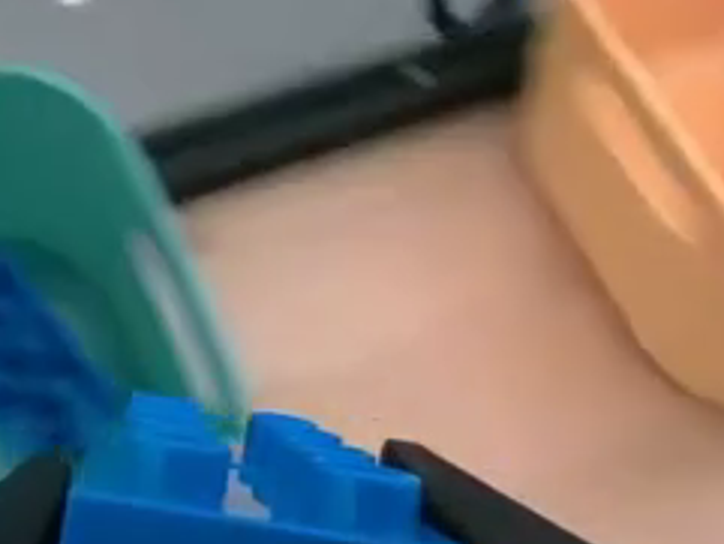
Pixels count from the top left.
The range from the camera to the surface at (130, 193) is 22 cm.
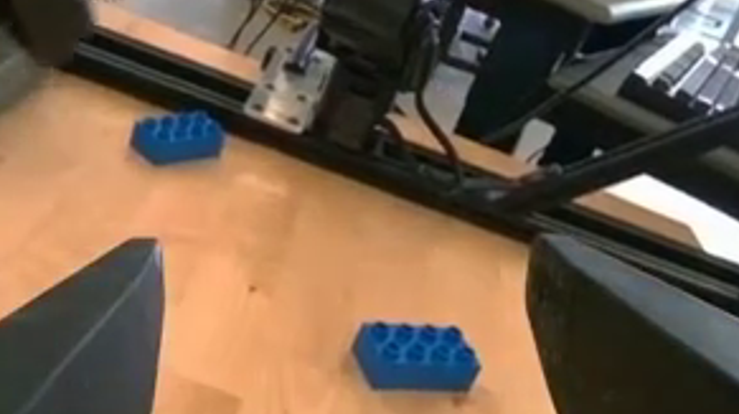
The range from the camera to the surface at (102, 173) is 53 cm.
